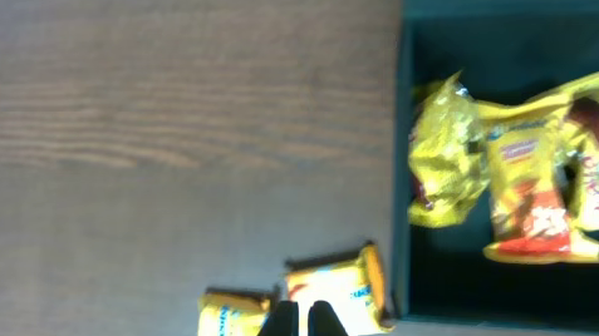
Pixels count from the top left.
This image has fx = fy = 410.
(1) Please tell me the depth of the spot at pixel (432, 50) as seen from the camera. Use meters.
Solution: It's about 0.279 m away.
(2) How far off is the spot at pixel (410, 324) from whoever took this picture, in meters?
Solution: 0.297 m or so.
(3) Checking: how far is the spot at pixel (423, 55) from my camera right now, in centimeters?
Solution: About 28.6 cm from the camera.
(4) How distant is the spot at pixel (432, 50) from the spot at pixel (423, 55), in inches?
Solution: 0.3 in or so.
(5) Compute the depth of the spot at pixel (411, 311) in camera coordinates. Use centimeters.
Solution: About 24.3 cm.
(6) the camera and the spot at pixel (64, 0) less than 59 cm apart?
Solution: yes
